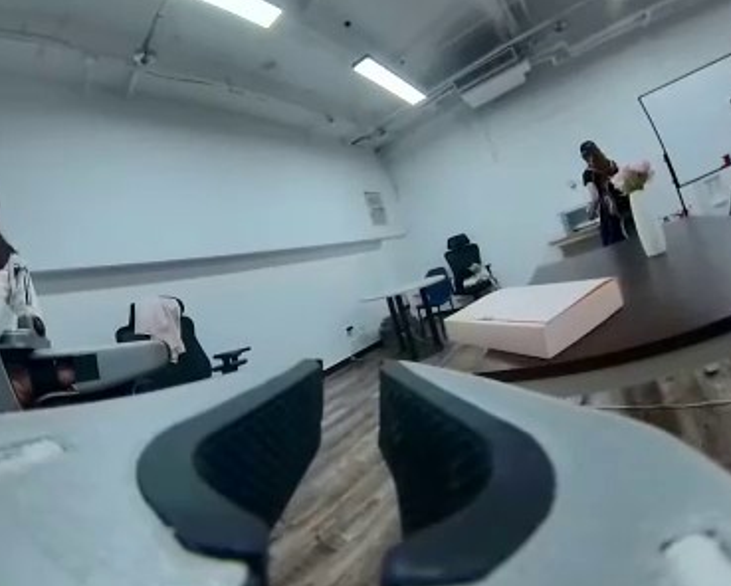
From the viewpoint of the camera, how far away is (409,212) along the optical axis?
5018mm

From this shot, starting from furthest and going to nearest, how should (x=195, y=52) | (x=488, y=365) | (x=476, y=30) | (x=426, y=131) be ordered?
1. (x=426, y=131)
2. (x=476, y=30)
3. (x=195, y=52)
4. (x=488, y=365)

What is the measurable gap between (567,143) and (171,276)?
487.2 cm

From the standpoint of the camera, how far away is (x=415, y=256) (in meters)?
5.140

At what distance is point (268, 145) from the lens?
3.193m

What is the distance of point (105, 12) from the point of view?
115.7 cm

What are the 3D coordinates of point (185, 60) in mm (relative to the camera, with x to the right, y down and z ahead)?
(-1718, -2095, 1968)

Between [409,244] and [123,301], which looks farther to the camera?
[409,244]

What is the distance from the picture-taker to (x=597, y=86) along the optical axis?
278.1cm

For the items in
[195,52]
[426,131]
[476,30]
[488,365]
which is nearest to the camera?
[488,365]

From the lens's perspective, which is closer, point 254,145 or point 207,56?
point 207,56

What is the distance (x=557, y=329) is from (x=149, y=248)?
9.009 ft

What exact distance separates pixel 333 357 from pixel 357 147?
128.74 inches

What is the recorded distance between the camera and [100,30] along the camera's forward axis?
127.5cm

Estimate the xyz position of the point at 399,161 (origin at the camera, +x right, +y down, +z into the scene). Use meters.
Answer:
(0.618, -2.279, 4.892)

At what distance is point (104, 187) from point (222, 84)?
148.3cm

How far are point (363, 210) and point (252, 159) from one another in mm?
1861

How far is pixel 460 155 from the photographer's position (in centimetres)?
422.0

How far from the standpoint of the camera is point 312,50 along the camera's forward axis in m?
2.418

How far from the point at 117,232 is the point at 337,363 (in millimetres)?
2676

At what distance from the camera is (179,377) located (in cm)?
185.3

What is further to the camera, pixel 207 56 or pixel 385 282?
pixel 385 282

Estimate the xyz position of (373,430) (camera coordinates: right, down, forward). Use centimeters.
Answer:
(5.7, 92.7, 203.0)
